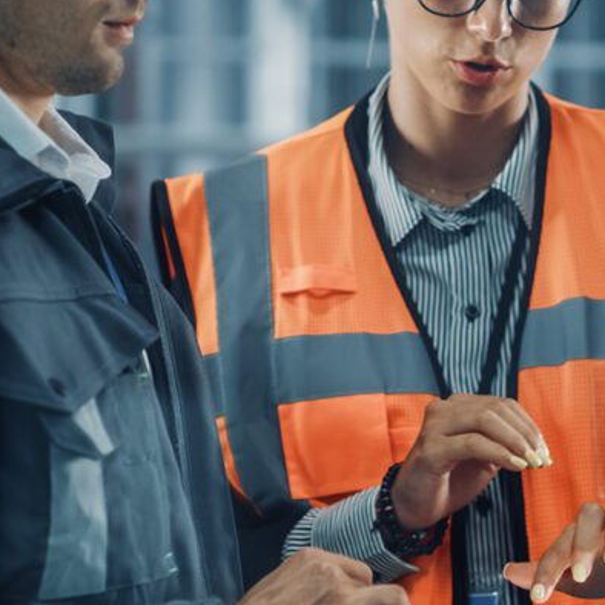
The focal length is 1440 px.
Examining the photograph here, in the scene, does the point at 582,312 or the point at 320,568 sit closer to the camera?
the point at 320,568

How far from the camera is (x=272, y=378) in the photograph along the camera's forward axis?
6.89 feet

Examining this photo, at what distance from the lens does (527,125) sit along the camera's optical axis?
2229 millimetres

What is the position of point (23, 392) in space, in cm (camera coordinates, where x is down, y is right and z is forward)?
(8, -26, 131)

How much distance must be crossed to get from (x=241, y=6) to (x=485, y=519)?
28.7 feet

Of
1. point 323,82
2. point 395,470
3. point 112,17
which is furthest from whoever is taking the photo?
point 323,82

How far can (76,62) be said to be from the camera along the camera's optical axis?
1.50 meters

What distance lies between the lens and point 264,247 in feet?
7.17

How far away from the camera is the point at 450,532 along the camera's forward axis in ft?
6.62

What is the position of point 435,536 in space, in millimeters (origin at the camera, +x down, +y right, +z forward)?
(323, 183, 2006)

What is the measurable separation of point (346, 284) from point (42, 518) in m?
0.88

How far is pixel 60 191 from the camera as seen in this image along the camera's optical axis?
152 centimetres

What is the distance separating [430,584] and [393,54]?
0.80 m

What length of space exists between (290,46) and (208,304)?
23.4 ft

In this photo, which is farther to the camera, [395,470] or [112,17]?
[395,470]

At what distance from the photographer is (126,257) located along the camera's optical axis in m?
1.70

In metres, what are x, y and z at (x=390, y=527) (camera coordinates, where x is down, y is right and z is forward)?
(0.30, 0.12, 1.94)

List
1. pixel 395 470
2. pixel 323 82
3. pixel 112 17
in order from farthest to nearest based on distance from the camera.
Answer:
pixel 323 82 > pixel 395 470 > pixel 112 17

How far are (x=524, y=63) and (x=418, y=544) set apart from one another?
706 millimetres

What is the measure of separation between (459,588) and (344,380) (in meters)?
0.33

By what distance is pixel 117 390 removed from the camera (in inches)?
57.2

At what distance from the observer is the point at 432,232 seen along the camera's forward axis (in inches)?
85.2

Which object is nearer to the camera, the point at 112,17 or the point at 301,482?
the point at 112,17
